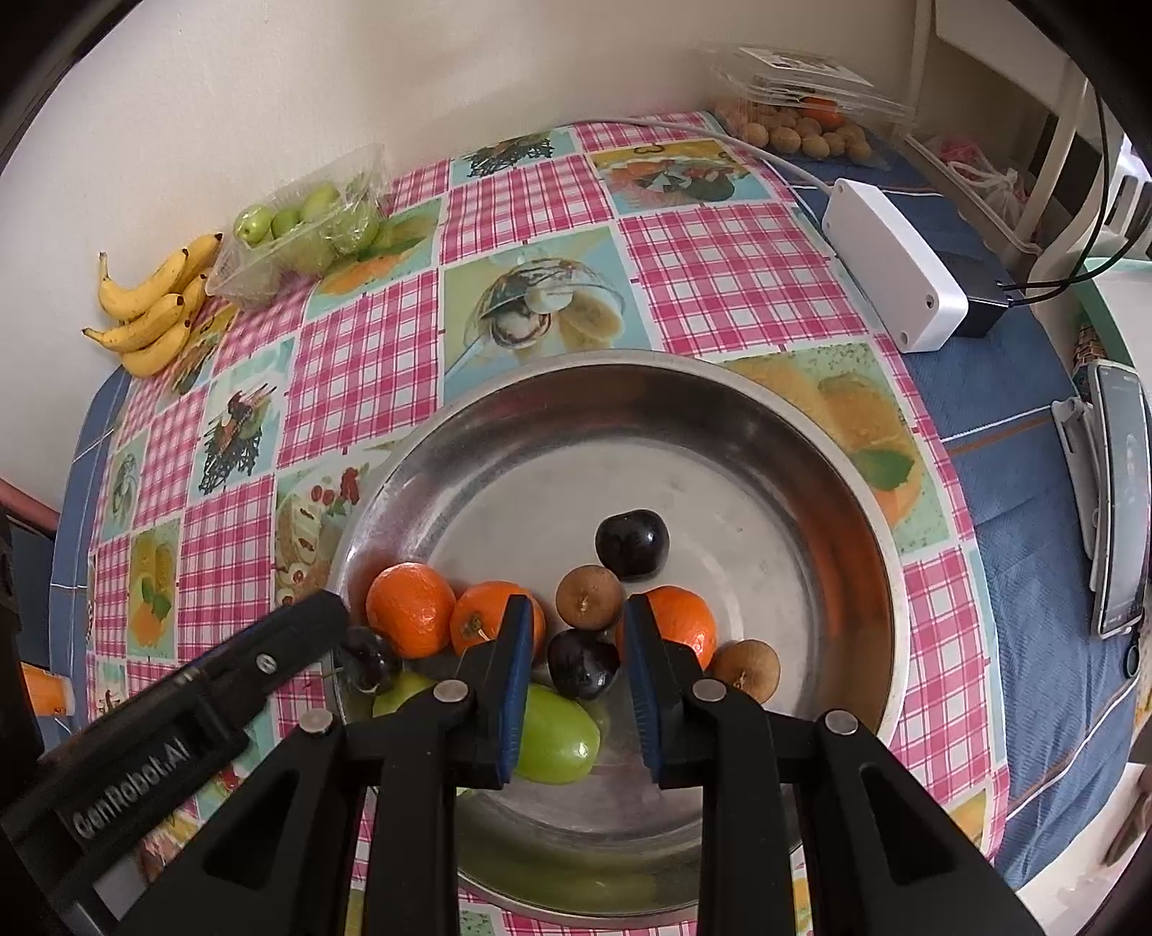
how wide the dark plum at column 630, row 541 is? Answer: 2.8 cm
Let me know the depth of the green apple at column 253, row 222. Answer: 28.5 cm
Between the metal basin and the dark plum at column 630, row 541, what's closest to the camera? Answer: The dark plum
